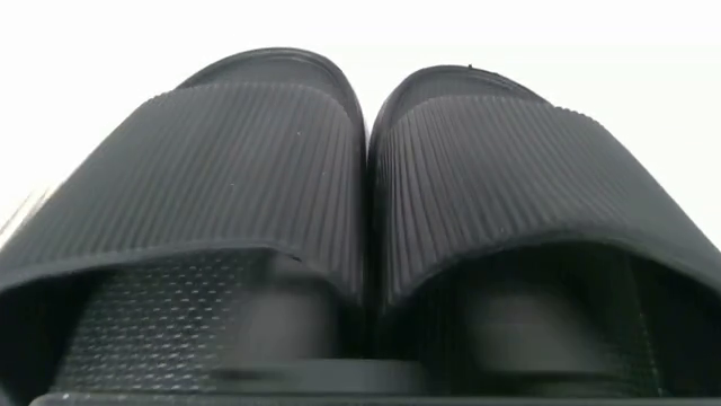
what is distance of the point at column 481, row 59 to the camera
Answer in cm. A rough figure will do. The camera is 27 cm from the point at column 481, row 59.
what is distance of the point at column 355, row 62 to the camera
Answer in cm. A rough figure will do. The camera is 25 cm from the point at column 355, row 62.
